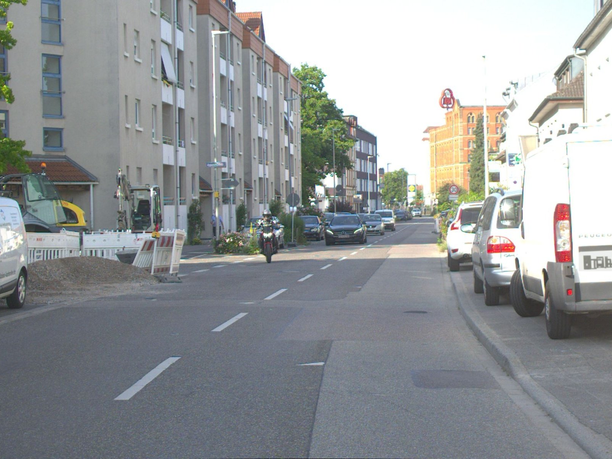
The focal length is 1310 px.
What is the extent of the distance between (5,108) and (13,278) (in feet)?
88.2

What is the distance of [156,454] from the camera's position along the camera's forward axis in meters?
8.11

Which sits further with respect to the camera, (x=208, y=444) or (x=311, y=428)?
(x=311, y=428)

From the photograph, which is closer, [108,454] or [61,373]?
[108,454]

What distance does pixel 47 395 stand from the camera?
10.7 m

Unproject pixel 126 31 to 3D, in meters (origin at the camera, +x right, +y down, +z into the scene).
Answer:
(-6.87, -7.52, 50.10)

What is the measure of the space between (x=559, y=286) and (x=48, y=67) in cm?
3759

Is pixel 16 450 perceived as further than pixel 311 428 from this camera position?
No

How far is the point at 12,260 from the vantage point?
19.3 m

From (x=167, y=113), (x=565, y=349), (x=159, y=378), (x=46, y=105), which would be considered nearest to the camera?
(x=159, y=378)

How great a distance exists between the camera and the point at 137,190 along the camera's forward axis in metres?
45.2

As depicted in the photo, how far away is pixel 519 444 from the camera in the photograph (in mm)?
8695

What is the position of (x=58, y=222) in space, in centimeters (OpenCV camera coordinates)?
(-669, -18, 3541)

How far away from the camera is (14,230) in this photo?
19516mm

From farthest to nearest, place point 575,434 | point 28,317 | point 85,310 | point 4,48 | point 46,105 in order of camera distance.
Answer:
point 46,105
point 4,48
point 85,310
point 28,317
point 575,434

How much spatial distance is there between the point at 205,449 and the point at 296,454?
60 centimetres

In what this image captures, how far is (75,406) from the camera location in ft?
33.2

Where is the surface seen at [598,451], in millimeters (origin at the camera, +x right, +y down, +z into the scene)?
(1891, 1428, 8494)

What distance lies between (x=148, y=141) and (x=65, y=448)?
45311 millimetres

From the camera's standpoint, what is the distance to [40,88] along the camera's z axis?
1925 inches

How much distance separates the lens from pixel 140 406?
33.1 feet

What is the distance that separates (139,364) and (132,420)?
11.5ft

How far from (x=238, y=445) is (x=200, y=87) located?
56330mm
